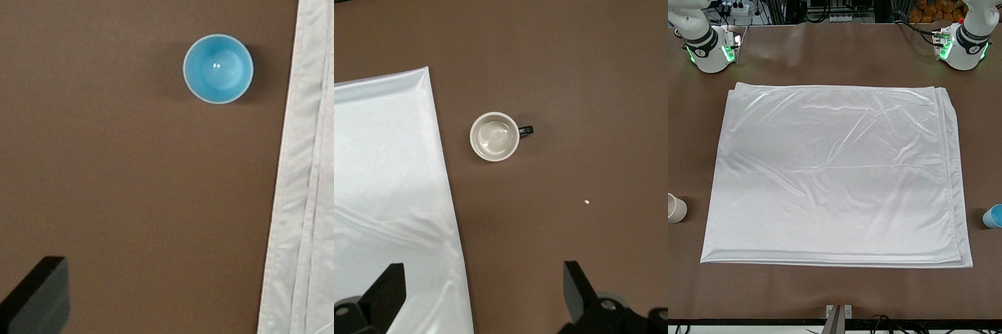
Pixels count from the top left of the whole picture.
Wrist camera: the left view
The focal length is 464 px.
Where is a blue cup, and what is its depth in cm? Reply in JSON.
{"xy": [217, 69], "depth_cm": 59.2}
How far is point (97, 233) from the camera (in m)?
0.611
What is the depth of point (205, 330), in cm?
61.6
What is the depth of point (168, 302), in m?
0.615
